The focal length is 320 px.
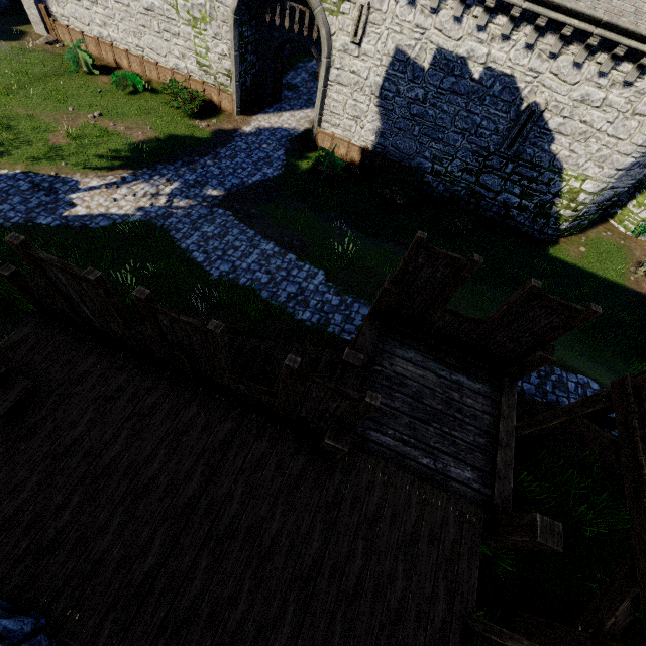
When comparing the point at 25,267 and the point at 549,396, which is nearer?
the point at 549,396

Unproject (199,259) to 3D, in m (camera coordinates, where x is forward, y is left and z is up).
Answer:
(12.64, 4.84, 2.47)

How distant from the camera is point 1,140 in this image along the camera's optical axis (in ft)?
47.1

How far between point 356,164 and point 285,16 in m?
8.11

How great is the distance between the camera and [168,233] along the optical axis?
13461 millimetres

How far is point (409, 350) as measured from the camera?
6656 millimetres

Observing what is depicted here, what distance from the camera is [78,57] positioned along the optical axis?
18.2 m

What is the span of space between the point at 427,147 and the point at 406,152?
112 cm

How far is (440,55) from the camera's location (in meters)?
13.9

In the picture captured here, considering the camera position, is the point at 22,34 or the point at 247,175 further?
the point at 22,34

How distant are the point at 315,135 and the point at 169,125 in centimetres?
797

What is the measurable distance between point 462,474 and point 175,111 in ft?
72.9

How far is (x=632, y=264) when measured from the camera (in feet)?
60.8

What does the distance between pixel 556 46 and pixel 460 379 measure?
14450mm

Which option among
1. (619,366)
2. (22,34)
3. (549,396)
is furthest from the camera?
(22,34)

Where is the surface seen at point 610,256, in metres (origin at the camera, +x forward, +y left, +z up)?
(18.58, -16.52, 3.80)

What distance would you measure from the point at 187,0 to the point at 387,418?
2173cm

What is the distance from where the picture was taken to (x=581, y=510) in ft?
23.7

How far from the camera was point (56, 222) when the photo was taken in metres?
12.9

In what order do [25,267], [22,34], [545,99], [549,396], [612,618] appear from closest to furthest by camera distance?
[612,618] < [549,396] < [25,267] < [545,99] < [22,34]

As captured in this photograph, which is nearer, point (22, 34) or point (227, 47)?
point (227, 47)

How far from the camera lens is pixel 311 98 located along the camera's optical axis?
22.0 m

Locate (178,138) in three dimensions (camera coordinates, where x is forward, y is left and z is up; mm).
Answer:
(17094, 7665, 9749)
